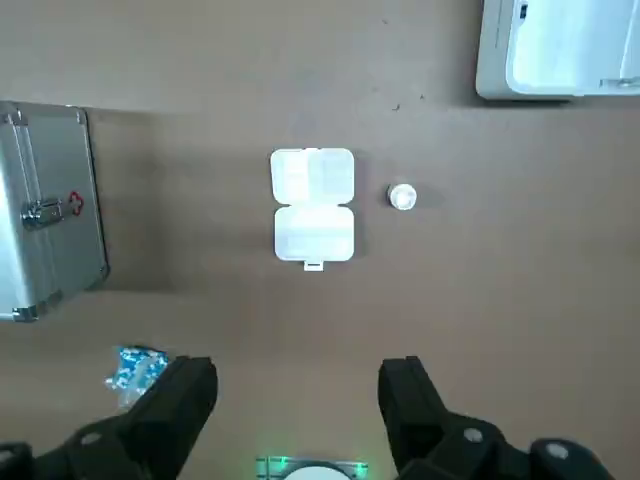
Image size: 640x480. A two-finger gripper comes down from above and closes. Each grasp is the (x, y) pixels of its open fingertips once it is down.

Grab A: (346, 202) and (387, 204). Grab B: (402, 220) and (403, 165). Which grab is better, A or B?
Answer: B

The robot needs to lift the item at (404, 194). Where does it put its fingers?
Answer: [[384, 205], [416, 180]]

